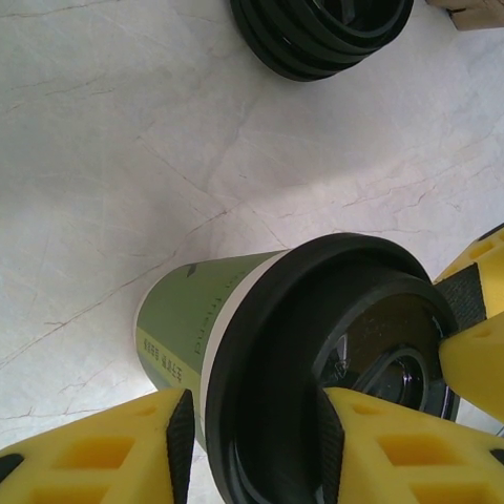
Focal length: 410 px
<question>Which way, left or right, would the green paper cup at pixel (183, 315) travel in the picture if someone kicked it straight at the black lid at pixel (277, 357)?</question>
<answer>right</answer>
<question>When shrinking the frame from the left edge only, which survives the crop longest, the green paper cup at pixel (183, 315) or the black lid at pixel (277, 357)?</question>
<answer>the black lid</answer>
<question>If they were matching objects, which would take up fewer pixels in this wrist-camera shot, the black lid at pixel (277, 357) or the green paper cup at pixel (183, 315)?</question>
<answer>the green paper cup</answer>
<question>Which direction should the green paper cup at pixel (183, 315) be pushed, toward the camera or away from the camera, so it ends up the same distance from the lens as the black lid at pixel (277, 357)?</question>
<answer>toward the camera</answer>
